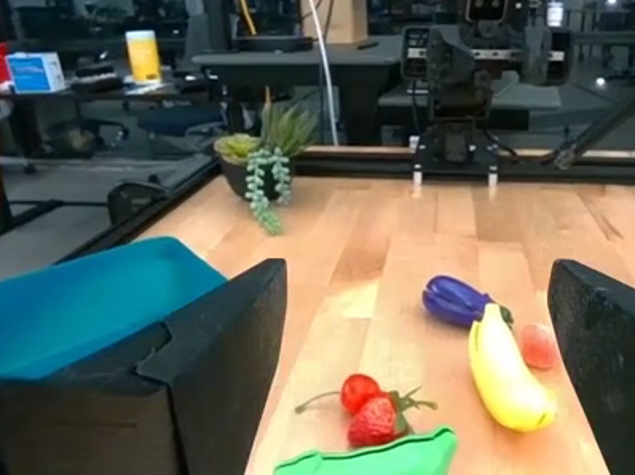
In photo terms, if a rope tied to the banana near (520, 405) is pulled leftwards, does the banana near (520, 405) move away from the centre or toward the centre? toward the centre
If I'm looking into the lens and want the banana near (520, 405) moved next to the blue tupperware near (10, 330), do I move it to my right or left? right
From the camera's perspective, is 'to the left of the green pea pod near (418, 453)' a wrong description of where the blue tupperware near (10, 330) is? no
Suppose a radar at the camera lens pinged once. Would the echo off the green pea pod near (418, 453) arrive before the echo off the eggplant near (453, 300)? yes
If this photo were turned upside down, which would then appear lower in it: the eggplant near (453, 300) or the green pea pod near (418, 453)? the eggplant
